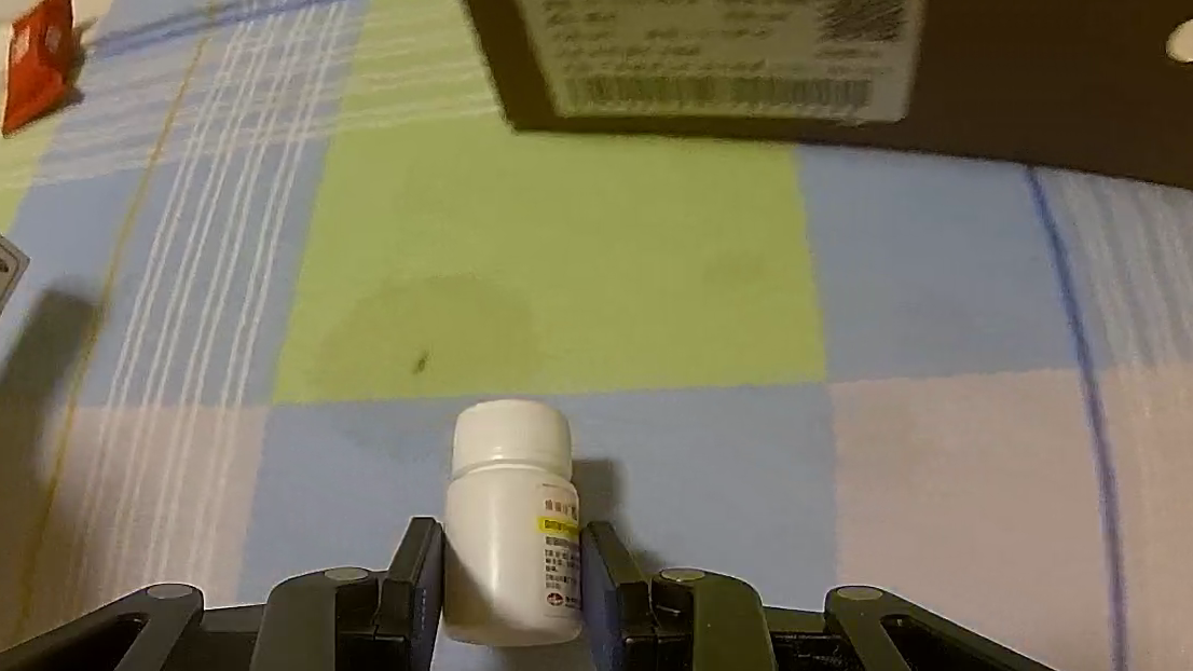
Depth comparison of the white bottle at (509, 498) and the red snack packet at (41, 46): the farther is the red snack packet.
The real-world length of the white bottle at (509, 498) comes to approximately 4cm.
The real-world width of the white bottle at (509, 498) is close to 2cm.
